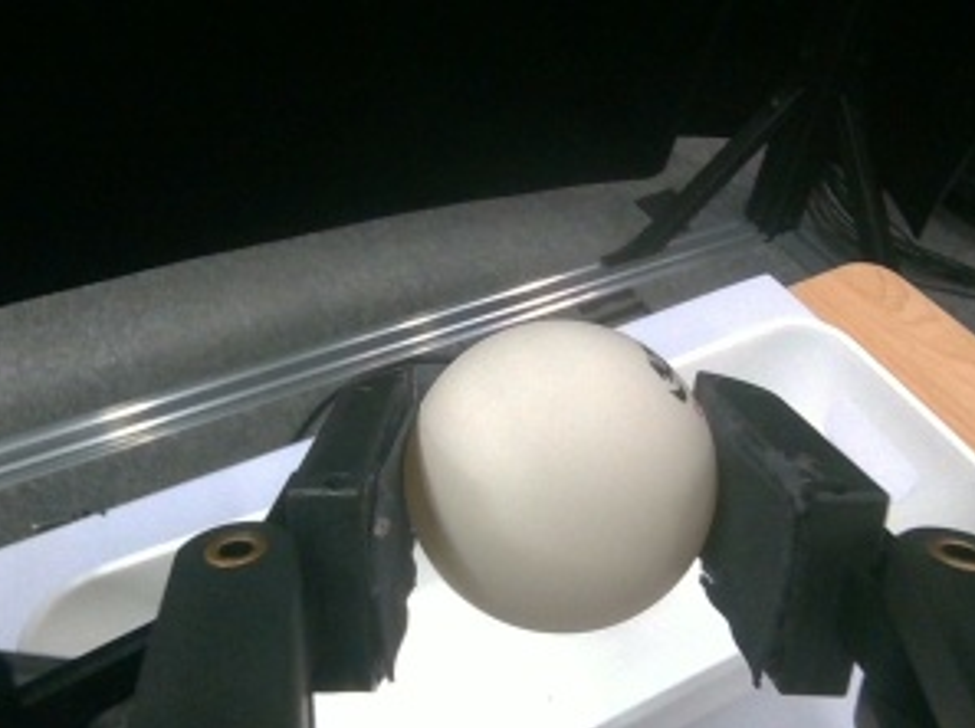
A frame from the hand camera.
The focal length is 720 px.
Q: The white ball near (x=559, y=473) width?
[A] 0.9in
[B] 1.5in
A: [B]
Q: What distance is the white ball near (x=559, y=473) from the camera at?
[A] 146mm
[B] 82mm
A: [B]
